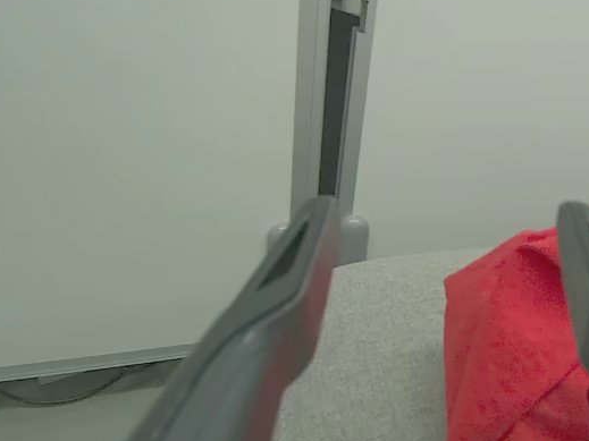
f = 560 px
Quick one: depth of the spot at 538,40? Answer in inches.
23.5 in
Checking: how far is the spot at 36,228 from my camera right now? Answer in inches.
24.9 in
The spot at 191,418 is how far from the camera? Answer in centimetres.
7.1 cm
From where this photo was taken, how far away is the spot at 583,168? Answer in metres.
0.697 m
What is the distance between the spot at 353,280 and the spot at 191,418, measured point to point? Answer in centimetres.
33.3 cm
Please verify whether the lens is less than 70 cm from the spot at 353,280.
yes
